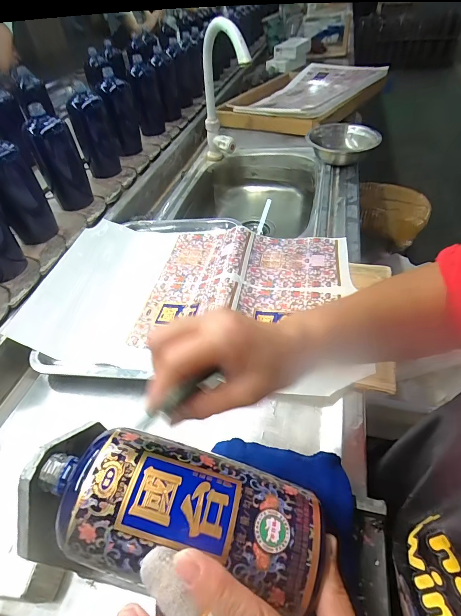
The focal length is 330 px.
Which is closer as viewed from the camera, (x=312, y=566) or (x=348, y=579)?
(x=312, y=566)

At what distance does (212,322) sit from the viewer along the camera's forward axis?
0.214 meters

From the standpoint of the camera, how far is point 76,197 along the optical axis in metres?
0.707

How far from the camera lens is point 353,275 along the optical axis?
0.500 m

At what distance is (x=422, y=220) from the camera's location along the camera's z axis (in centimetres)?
103.9

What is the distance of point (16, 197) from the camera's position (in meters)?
0.581

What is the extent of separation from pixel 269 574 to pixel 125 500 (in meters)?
0.094

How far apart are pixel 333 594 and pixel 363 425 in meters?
0.173

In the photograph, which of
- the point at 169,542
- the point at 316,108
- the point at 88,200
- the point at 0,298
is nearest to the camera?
the point at 169,542

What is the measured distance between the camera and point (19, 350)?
1.455 ft

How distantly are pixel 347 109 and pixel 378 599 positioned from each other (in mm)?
1134

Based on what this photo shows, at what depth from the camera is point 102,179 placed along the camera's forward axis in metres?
0.822

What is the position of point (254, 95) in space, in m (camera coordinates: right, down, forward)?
(0.123, -1.092, 1.692)

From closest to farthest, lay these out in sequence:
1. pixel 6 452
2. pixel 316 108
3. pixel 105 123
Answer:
1. pixel 6 452
2. pixel 105 123
3. pixel 316 108

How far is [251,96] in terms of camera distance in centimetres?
167.8

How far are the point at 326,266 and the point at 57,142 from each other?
56.7 cm

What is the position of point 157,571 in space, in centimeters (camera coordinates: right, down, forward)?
(-3.9, 14.0, 17.4)

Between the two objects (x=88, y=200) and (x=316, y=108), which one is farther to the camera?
(x=316, y=108)

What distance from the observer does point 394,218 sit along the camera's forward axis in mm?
1060

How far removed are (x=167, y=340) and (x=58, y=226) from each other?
1.928 ft

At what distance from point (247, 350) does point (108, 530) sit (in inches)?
5.21

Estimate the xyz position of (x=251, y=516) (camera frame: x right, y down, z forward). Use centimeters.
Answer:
(1.3, 12.7, 20.1)

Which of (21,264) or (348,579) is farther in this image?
(21,264)
